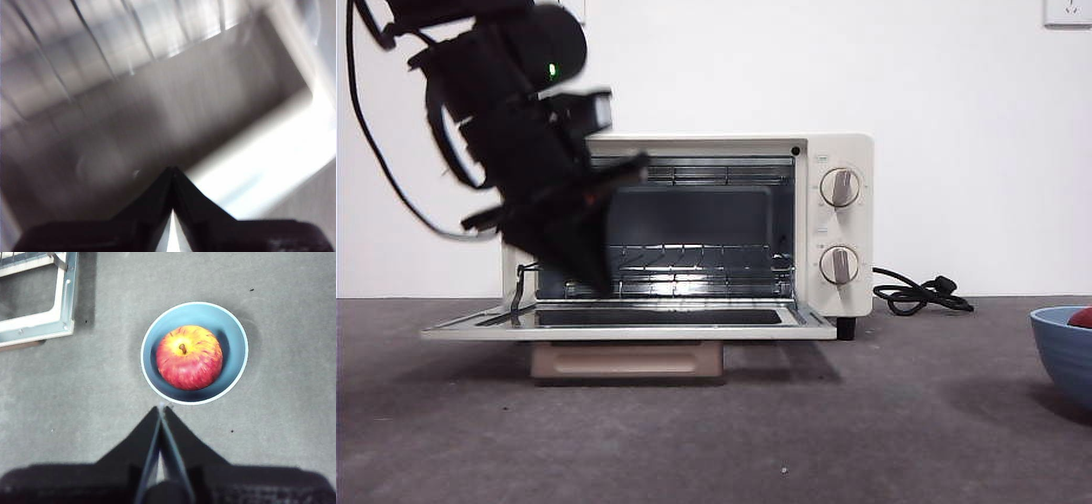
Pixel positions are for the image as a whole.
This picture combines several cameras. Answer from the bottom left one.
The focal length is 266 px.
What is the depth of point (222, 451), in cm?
31.2
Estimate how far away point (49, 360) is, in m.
0.42
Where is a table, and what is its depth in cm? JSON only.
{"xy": [263, 279], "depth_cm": 35.9}
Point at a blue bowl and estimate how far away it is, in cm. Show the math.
Position in the image: (196, 313)
Endpoints: (141, 353), (247, 353)
Apparent size = 247 − 141 = 106 px
Real size ≈ 11.8 cm
Distance from the camera = focal length × real size / apparent size = 266 × 11.8 / 106 = 29.6 cm
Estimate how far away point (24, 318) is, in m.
0.40
